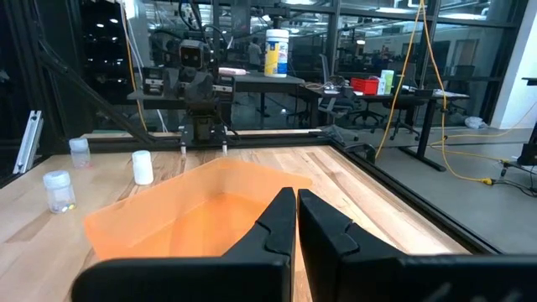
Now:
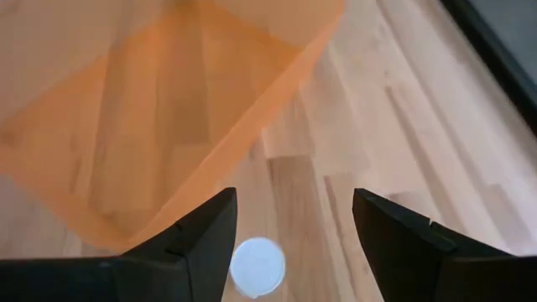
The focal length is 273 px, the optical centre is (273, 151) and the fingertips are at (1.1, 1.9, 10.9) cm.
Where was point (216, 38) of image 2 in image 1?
[239, 210]
